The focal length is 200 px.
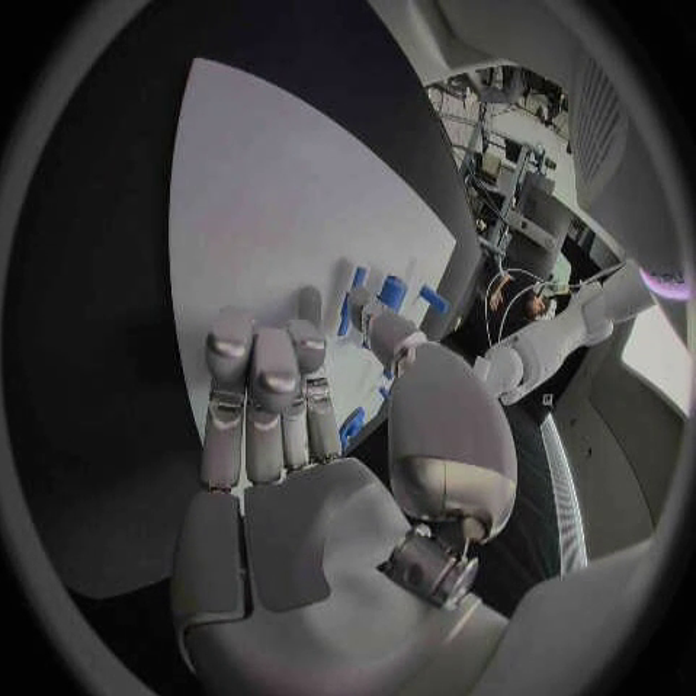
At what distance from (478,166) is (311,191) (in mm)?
1507

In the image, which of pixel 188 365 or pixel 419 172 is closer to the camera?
pixel 188 365

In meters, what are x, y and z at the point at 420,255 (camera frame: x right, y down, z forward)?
(0.094, -0.095, 0.231)

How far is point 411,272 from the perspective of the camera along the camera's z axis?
23.5cm

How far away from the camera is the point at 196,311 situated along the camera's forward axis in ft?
0.281

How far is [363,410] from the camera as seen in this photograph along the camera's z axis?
397mm

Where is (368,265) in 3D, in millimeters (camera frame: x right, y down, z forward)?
(18, -59, 169)

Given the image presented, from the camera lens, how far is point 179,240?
0.063 m

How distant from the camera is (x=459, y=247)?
13.88 inches

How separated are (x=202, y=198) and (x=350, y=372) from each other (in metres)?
0.220

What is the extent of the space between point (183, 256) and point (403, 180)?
16.8cm

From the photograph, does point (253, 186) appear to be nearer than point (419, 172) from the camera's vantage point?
Yes

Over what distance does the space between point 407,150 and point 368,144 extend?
49 mm

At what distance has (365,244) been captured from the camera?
15.3 centimetres

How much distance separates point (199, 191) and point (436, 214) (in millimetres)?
249

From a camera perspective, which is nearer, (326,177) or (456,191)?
(326,177)

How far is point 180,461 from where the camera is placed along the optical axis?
4.70 inches

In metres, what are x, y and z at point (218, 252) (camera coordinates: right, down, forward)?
(-0.064, -0.039, 0.081)

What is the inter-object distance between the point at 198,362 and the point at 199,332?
0.058 feet

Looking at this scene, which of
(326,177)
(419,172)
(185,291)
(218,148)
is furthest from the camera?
(419,172)

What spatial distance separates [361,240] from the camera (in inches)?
5.80

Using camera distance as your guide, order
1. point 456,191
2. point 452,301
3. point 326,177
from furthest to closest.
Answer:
1. point 452,301
2. point 456,191
3. point 326,177

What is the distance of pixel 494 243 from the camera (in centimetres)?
96.3
